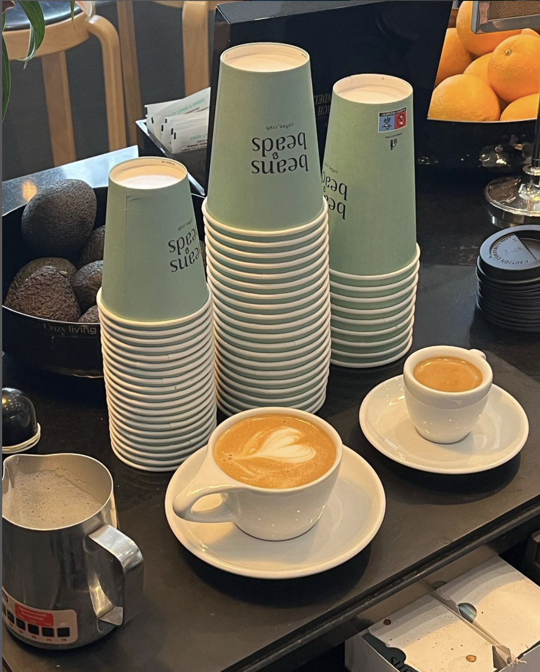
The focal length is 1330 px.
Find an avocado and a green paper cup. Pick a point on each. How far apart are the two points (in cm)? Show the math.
Avocado: pixel (59, 218), depth ≈ 116.6 cm
Green paper cup: pixel (370, 174), depth ≈ 110.3 cm
Gap across the image ≈ 26.9 cm
Depth gap = 116.6 − 110.3 = 6.3 cm
Total distance = √(gap across the image² + depth gap²) = √(26.9² + 6.3²) = 27.6 cm
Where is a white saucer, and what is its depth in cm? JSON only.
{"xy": [288, 555], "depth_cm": 96.2}
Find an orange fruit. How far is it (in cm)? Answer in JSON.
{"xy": [464, 100], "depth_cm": 143.2}
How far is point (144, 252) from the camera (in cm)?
97.0
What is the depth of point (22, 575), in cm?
89.4
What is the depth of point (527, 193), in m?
1.440
